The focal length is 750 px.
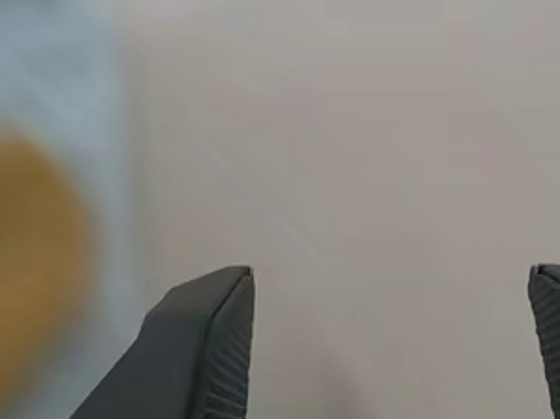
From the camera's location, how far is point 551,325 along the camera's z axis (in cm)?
9.2

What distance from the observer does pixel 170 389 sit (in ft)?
0.226

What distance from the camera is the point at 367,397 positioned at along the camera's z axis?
0.128m

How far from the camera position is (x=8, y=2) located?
19.9 centimetres

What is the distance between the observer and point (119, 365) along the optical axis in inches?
2.88

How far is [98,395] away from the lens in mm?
70

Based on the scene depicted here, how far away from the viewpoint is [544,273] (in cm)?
9.9

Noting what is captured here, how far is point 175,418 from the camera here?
0.066m
